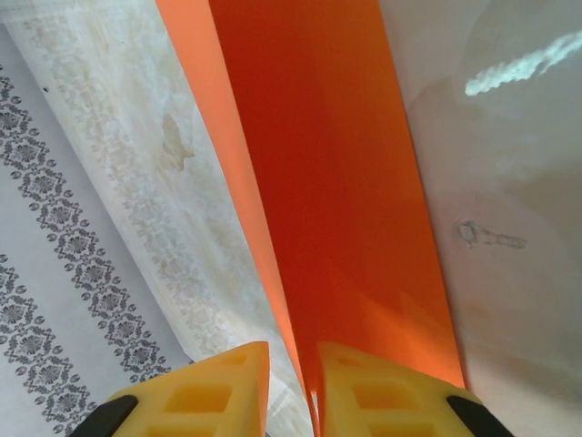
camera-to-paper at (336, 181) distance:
0.075 m
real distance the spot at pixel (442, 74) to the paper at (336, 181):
0.027 m
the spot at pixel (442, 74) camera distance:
0.062 m
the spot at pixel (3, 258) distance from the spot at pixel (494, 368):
0.713 m
